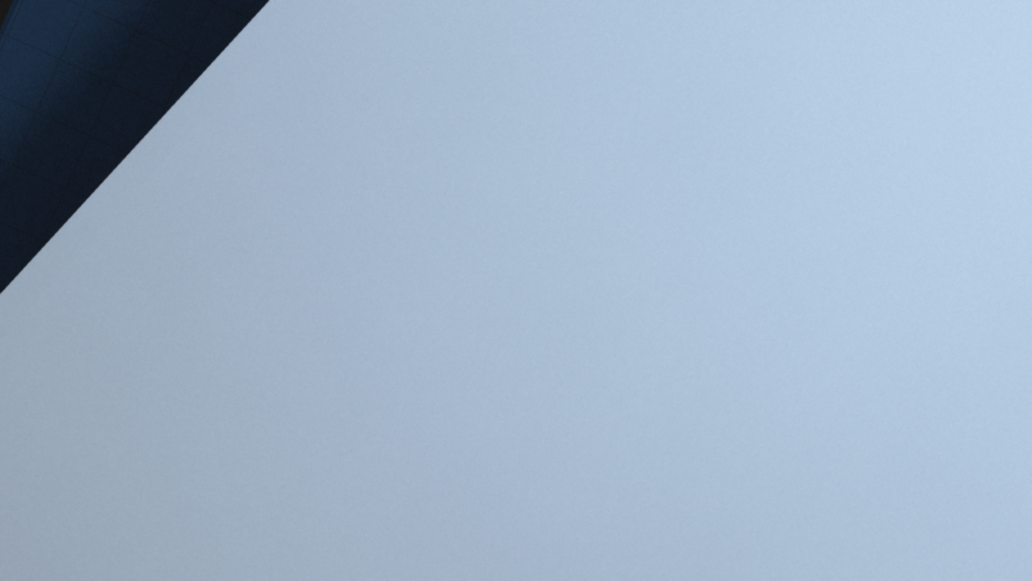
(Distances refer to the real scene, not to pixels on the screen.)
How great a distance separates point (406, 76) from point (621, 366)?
4.7 centimetres

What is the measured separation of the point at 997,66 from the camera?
1.058ft

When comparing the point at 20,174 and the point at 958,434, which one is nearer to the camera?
the point at 958,434

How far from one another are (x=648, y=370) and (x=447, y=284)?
0.095 ft

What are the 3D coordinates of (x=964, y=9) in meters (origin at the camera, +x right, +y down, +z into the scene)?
(0.059, -0.037, 0.322)

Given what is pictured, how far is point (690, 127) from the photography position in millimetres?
323

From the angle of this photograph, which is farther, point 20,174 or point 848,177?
point 20,174

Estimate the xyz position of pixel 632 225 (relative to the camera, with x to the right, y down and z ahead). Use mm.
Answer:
(15, -9, 323)

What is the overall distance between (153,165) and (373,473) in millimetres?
50

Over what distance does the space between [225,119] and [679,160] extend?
0.060m

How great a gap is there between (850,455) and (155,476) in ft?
0.301

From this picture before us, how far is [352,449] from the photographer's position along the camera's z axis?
32.4 cm

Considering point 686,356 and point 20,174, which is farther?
point 20,174

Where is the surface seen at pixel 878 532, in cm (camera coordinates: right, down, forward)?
(4.8, 3.2, 32.5)

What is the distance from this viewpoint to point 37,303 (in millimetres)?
324

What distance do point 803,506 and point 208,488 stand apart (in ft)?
0.258

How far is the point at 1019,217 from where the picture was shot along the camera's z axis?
32.3cm

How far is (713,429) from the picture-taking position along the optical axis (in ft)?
1.064

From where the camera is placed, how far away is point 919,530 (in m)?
0.325

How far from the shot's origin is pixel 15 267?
2.506ft

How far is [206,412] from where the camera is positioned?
32.4 cm
